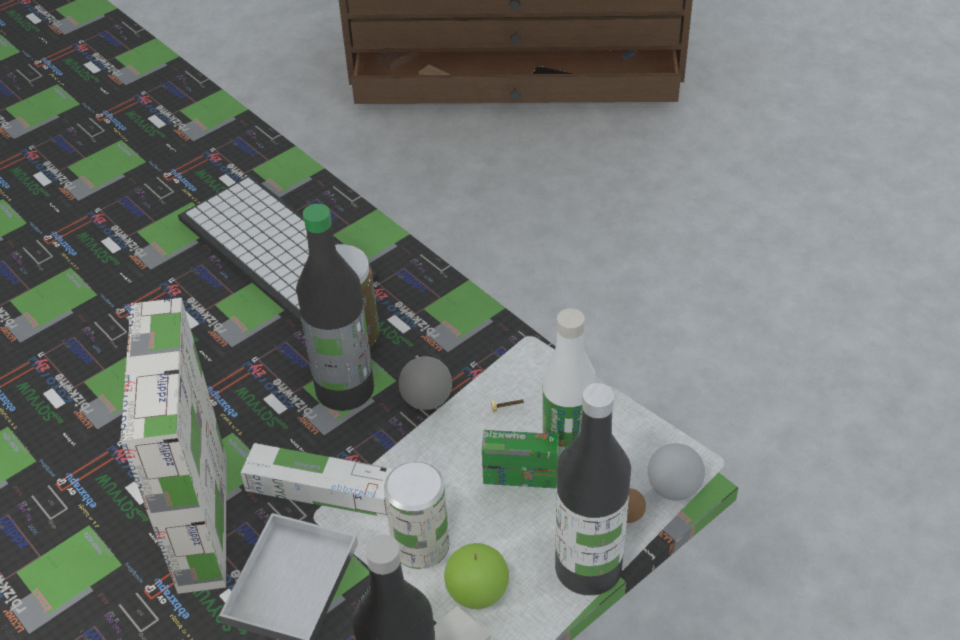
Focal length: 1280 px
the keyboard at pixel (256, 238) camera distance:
1.8 metres
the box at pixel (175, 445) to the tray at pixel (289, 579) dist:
0.3 metres
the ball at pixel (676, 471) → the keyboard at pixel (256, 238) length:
0.7 metres
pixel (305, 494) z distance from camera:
1.5 metres
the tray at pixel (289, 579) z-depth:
1.5 metres
